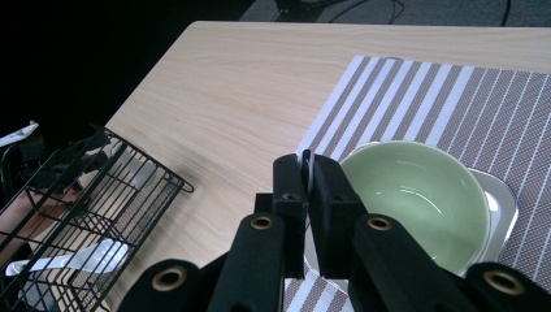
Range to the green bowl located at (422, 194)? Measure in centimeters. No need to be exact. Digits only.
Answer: 26
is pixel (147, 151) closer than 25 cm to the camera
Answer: no
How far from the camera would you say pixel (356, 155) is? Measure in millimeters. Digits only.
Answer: 253
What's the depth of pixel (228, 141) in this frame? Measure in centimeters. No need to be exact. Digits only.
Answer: 44
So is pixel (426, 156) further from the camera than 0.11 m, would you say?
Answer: yes
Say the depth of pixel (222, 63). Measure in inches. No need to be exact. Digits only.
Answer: 22
